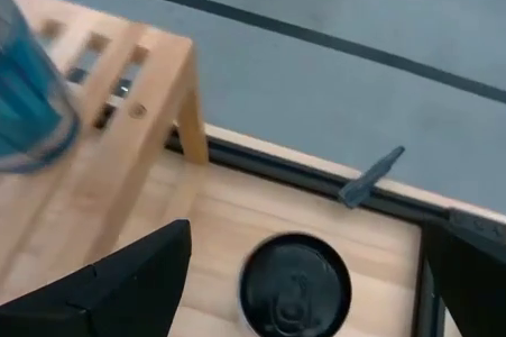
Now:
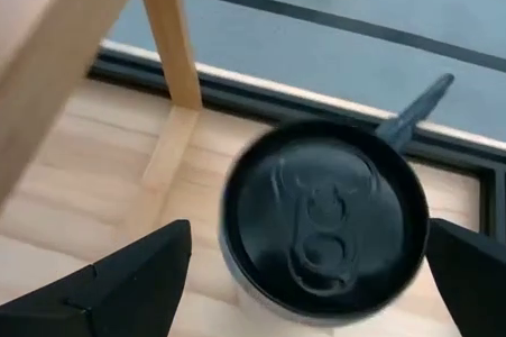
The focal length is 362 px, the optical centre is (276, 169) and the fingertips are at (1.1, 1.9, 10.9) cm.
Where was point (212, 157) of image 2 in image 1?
[215, 204]
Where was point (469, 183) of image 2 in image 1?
[412, 230]
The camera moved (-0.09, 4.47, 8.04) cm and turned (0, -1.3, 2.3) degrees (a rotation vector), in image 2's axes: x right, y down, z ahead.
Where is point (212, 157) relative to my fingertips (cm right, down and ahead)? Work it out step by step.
Match in image 1: (215, 204)
Lens distortion: small
Without the rotation = (215, 204) rotated by (0, 1.3, -2.3) degrees = (225, 206)
Parallax in y = 206 − 157 = 49 px
Pixels from centre = 206 − 169 = 37 px
Depth = (focal length × move down − pixels from centre × move ahead) / parallax = (362 × 4.47 − 37 × 8.04) / 49 = (1618.14 − 297.48) / 49 = 1320.66 / 49 = 27.0 cm
Right of the camera = (x − centre x) × depth / focal length = (212 − 276) × 27.0 / 362 = -4.8 cm
Down from the camera = (y − centre y) × depth / focal length = (157 − 169) × 27.0 / 362 = -0.9 cm
From the fingertips = (right, down, depth) − fingertips = (-4.8, -0.9, 27.0) − (1.1, 1.9, 10.9) = (-5.9, -2.8, 16.1) cm
Between the fingers? no
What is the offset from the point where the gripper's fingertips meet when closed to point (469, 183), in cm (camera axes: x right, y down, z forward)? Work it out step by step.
Match in image 1: (412, 230)
Lens distortion: small
Without the rotation = (412, 230) rotated by (0, 1.3, -2.3) degrees = (424, 225)
Parallax in x = 424 − 469 = -45 px
Pixels from centre = 424 − 276 = 148 px
Depth = (focal length × move right − pixels from centre × move ahead) / parallax = (362 × (-0.09) − 148 × 8.04) / (-45) = (-32.58 − 1189.92) / (-45) = -1222.5 / (-45) = 27.2 cm
Right of the camera ≈ 14.7 cm
Down from the camera ≈ 1.0 cm
From the fingertips = (right, down, depth) − fingertips = (14.7, 1.0, 27.2) − (1.1, 1.9, 10.9) = (13.6, -0.9, 16.3) cm
Between the fingers? no
